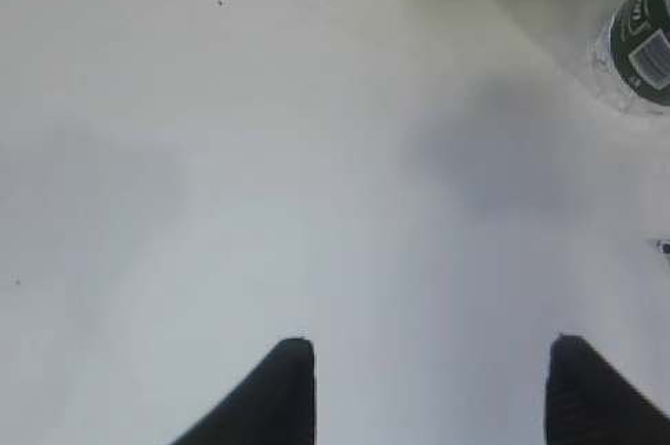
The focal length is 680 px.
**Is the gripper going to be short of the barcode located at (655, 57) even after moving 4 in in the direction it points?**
Yes.

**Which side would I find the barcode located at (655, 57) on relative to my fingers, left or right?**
Right, no doubt.

